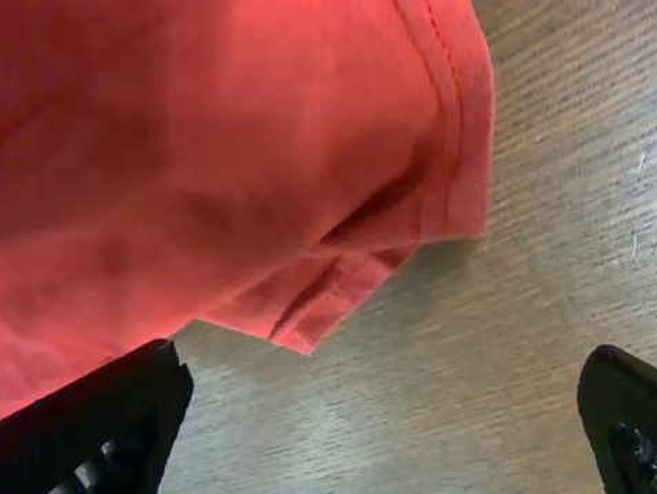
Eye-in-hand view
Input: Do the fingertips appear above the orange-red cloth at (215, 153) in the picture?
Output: No.
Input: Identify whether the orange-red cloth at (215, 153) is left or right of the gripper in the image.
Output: Should be left.
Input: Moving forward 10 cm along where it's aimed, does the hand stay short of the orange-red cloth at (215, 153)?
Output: No
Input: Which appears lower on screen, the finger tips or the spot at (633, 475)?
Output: In the image, the spot at (633, 475) appears lower than the finger tips.
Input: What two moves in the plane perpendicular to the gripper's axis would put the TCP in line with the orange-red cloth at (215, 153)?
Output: Shift 4.7 cm left and 4.3 cm up.
